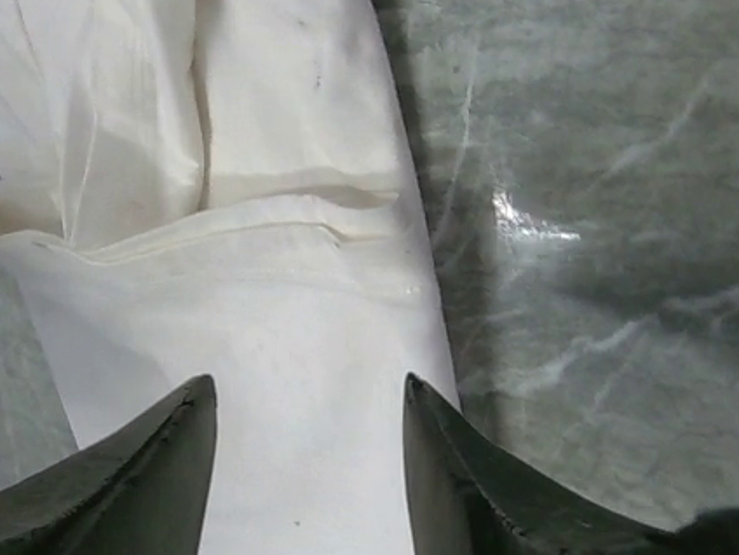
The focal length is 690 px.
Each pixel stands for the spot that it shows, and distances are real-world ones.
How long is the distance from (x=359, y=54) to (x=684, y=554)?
5.62 inches

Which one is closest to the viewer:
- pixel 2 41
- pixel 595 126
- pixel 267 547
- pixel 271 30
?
pixel 595 126

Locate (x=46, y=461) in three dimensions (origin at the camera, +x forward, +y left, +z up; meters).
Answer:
(0.496, 0.244, -0.138)

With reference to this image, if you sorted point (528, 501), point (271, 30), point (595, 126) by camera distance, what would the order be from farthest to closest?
point (271, 30), point (595, 126), point (528, 501)

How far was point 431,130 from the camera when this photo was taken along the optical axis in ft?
0.552

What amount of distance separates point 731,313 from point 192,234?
14.7cm

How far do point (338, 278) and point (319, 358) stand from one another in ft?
0.121

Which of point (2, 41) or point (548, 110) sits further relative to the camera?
point (2, 41)

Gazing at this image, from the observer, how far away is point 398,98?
0.560ft

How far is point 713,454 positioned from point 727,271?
45 mm

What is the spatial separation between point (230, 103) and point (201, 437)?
11.2 cm

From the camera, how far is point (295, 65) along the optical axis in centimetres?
17.9

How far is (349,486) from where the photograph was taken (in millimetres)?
232

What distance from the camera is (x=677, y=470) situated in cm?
16.3

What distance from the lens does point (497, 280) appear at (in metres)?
0.173

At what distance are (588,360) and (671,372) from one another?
0.75 inches

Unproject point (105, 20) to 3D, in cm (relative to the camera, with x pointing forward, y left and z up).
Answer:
(20.9, 8.2, 7.9)

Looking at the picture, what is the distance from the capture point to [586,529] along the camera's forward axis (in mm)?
69

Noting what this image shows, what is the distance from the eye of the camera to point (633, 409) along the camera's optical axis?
163 millimetres

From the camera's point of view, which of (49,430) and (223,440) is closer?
(223,440)

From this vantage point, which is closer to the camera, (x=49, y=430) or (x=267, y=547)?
(x=267, y=547)

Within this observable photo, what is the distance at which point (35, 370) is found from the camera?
424 mm

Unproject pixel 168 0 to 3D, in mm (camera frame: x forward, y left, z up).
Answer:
(185, 55, 75)
